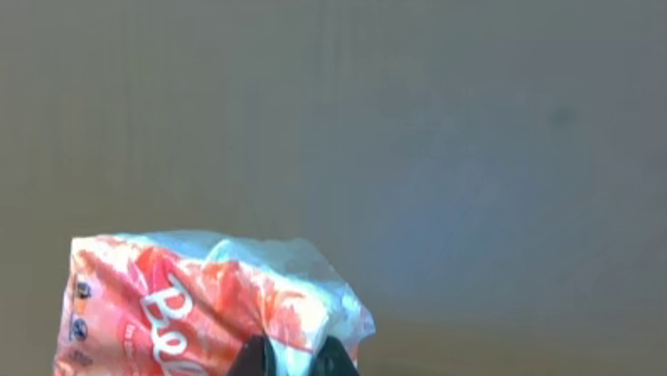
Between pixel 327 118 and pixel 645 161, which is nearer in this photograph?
pixel 645 161

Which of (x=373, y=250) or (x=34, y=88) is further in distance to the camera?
(x=34, y=88)

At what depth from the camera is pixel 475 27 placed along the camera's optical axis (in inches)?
6.60

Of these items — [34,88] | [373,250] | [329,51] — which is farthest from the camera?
[34,88]

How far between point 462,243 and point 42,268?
0.214 m

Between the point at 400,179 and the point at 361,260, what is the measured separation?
1.44 inches

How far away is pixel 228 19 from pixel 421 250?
0.357 ft

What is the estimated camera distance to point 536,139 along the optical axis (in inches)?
6.83

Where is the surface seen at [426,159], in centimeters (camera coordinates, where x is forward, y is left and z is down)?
(18.8, -3.1, -1.0)

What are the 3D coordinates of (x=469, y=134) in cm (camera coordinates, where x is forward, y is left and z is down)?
(18.0, -4.4, -1.8)

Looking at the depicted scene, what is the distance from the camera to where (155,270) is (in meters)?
0.103

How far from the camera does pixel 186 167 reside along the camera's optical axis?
223mm

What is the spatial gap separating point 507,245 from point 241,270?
11.9 cm

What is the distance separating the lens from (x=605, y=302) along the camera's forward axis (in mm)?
184

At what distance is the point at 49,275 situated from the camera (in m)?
0.276

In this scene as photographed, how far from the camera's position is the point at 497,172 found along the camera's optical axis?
0.594 feet

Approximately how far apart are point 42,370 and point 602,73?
312mm

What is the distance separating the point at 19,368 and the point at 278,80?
24.6cm

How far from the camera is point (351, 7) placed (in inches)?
7.01

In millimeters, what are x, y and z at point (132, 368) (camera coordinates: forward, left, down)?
(107, 40, 36)

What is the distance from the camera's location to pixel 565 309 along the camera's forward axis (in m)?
0.189

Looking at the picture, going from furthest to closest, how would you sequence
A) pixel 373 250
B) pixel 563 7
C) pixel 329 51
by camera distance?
pixel 373 250
pixel 329 51
pixel 563 7
